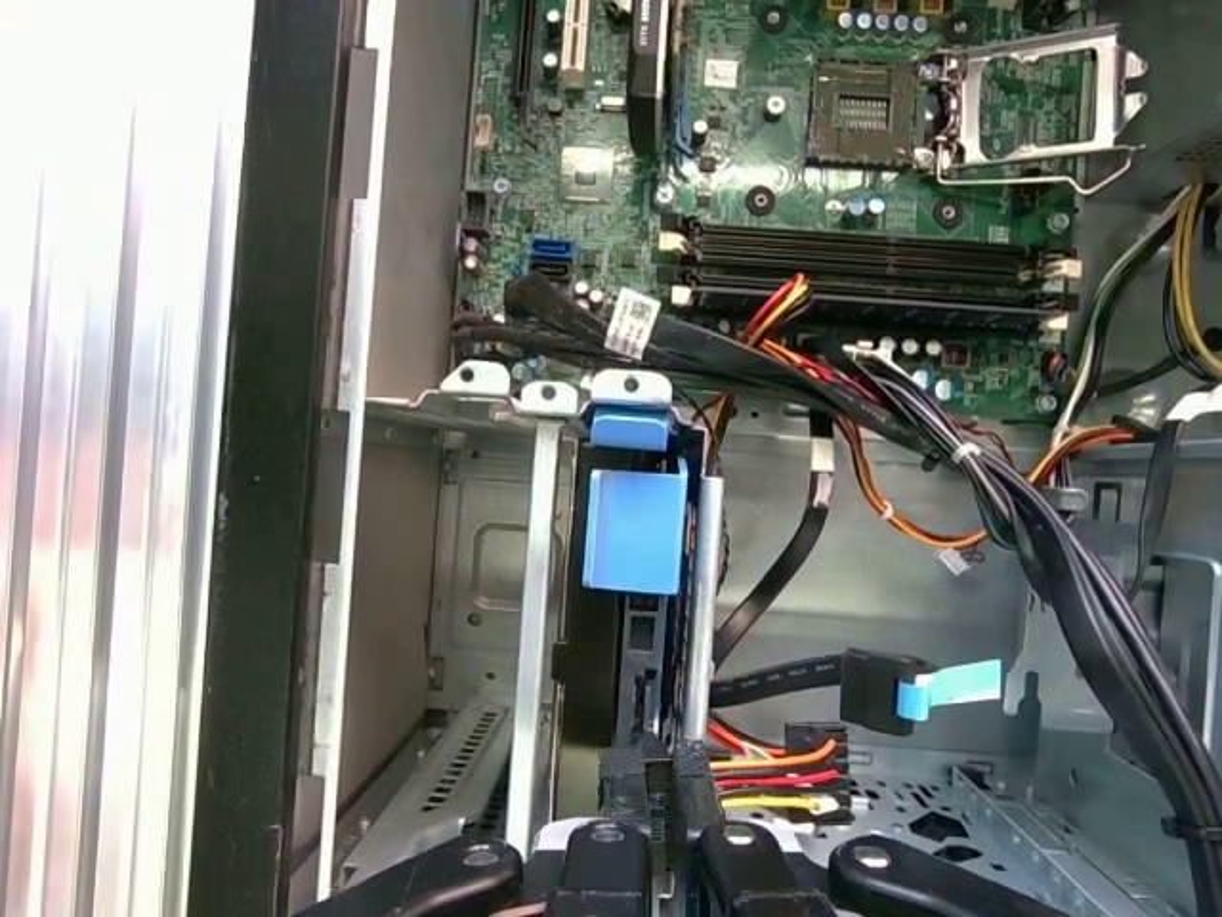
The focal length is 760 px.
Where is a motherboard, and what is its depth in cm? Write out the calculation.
Pixel: (690, 153)
Opposite edges: (466, 169), (1073, 212)
Size in the image = √((1073 − 466)² + (212 − 169)²) = 609 px
Real size ≈ 24.4 cm
Depth = focal length × real size / size in the image = 760 × 24.4 / 609 = 30.4 cm
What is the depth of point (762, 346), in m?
0.264
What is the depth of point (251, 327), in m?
0.151
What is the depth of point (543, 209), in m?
0.307
